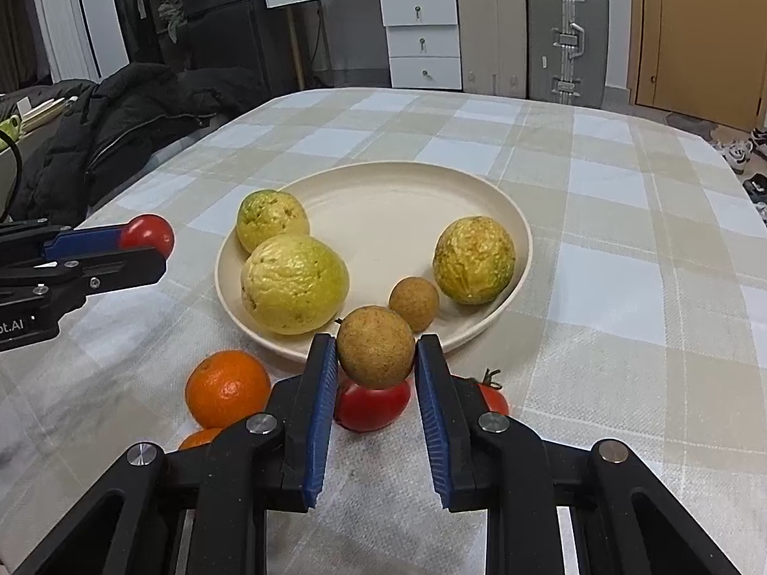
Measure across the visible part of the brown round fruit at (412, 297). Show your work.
Physical size ≈ 2.7 cm
Edges: (398, 283), (433, 318)
Size in pixels = √((433 - 398)² + (318 - 283)²) = 49 px
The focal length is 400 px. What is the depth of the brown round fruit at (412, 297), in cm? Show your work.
Distance from the camera = focal length · physical size / size in pixels = 400 · 2.7 / 49 = 22.0 cm
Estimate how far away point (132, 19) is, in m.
2.220
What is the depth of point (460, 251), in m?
0.212
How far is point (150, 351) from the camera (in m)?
0.225
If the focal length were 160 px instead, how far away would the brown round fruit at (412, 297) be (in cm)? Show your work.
Distance from the camera = focal length · physical size / size in pixels = 160 · 2.7 / 49 = 8.8 cm
